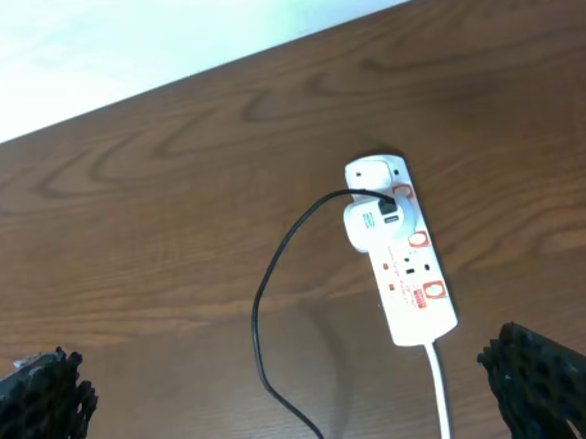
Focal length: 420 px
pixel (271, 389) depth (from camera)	18 inches
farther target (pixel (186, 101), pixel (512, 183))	pixel (186, 101)
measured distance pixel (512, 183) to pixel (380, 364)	10 inches
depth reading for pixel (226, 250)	20 inches
